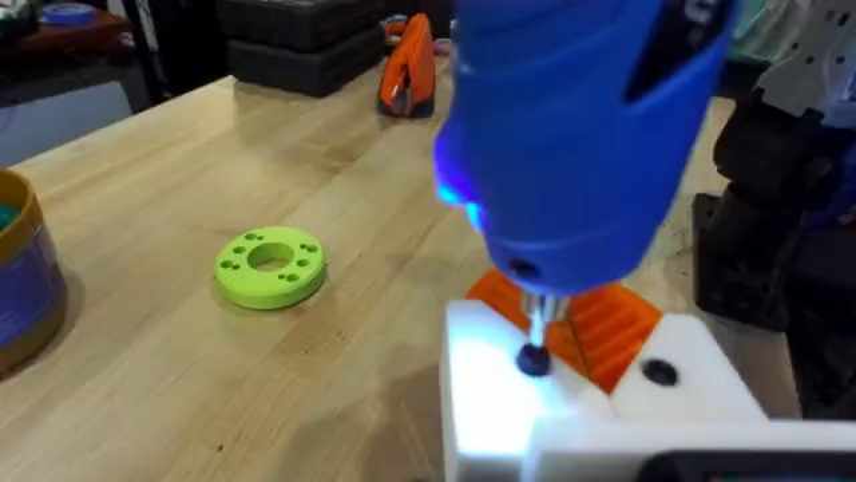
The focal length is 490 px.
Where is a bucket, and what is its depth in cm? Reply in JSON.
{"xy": [20, 283], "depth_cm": 30.3}
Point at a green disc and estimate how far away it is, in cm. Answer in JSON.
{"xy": [270, 265], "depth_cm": 42.2}
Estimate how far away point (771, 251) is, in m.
0.424
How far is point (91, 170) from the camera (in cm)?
53.1
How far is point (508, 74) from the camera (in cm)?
8.9
